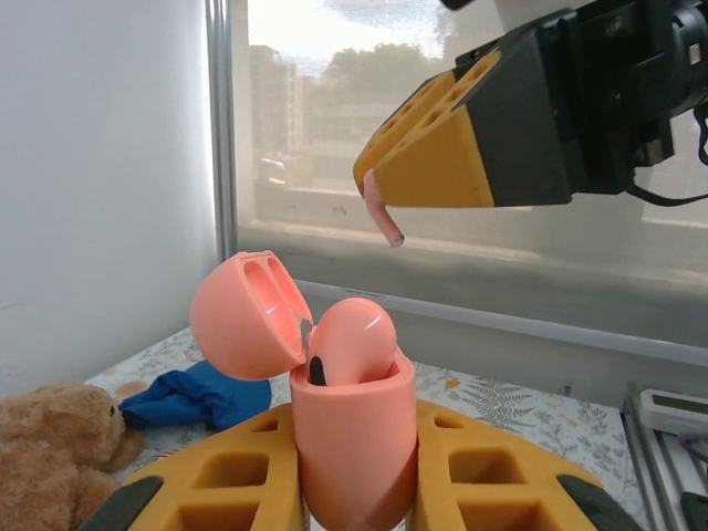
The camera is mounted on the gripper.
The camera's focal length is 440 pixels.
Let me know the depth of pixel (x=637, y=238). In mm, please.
647

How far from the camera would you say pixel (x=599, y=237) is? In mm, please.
666

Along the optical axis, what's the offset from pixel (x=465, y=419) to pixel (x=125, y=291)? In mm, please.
631

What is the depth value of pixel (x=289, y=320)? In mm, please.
84

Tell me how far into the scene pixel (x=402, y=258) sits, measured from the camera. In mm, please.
804

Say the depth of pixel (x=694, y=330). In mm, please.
643

